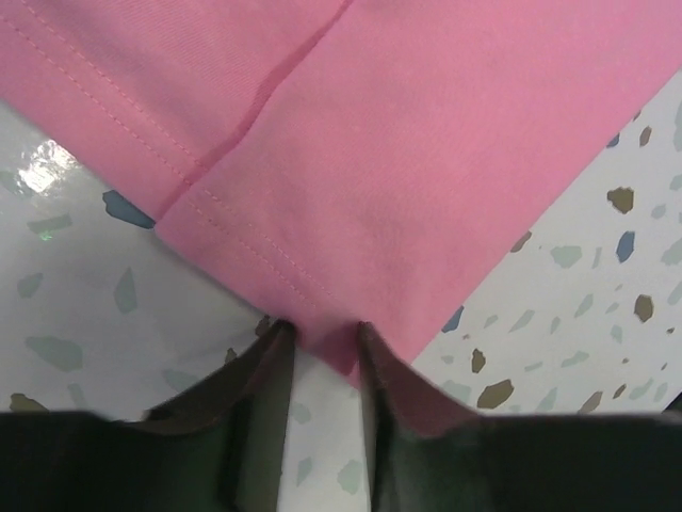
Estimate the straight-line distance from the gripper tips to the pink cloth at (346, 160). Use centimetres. 5.9 centimetres
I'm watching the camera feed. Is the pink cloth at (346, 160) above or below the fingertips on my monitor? above
